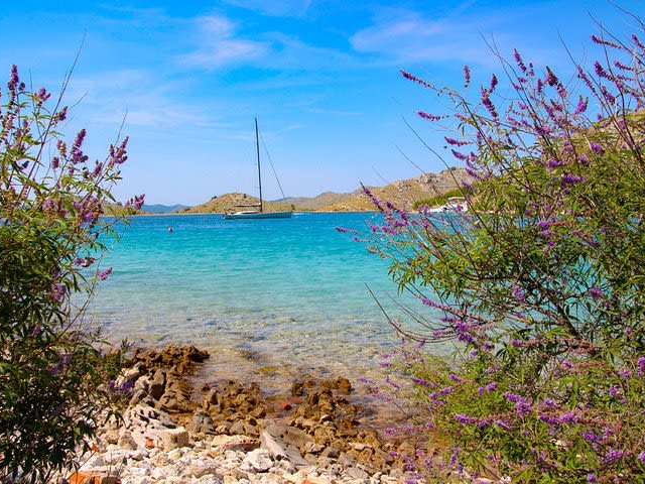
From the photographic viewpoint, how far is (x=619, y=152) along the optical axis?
12.3 feet

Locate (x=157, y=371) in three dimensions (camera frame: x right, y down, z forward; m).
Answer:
(-3.16, 2.49, 10.05)

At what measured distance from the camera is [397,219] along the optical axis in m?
4.60

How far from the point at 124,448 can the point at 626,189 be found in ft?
19.7

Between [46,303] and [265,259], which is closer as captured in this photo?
[46,303]

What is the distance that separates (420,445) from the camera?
7220mm

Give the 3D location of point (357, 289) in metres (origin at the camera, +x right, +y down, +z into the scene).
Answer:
(1.37, 1.89, 20.65)

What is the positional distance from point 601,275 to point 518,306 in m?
0.68

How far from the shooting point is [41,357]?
3412 mm

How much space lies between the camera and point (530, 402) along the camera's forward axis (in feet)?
12.4

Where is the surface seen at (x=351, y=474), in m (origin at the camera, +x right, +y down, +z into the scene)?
(0.34, 2.77, 6.25)

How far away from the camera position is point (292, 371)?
10.7 meters

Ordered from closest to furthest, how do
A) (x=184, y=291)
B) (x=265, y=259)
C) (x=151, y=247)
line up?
(x=184, y=291) < (x=265, y=259) < (x=151, y=247)

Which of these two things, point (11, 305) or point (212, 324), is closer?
point (11, 305)

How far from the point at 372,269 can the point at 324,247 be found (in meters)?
16.9

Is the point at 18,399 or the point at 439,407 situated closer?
the point at 18,399

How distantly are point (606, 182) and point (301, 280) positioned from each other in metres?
20.5

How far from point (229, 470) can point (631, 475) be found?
4069 millimetres

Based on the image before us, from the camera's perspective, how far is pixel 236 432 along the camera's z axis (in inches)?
296

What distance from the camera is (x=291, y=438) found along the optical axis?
24.0 feet

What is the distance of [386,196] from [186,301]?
1498 centimetres

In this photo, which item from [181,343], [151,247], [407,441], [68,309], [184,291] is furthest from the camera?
[151,247]

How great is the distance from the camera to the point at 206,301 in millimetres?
18883
